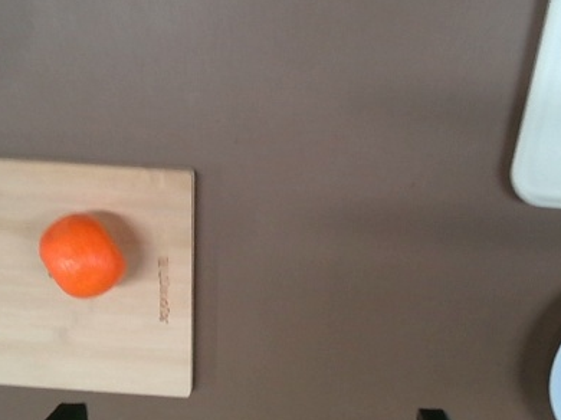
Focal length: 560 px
Distance from camera: which is greater, the spot at [288, 410] or the spot at [368, 137]? Answer: Of the spot at [288, 410] and the spot at [368, 137], the camera is farther from the spot at [288, 410].
How far away does the spot at [19, 160] sit from the point where this was shot? No need to be exact. Answer: The spot at [19, 160] appears at a camera distance of 20 inches.
In this picture, how far from the camera is the spot at [71, 364]? No need to be exact. Answer: Measured from the camera, the spot at [71, 364] is 22 inches away.
Does the spot at [137, 74] lie beyond 40 inches of the camera? Answer yes or no. Answer: No.
Report the depth value at the spot at [174, 112]. No need to be exact. Answer: In this image, the depth of the spot at [174, 112] is roughly 20 inches.
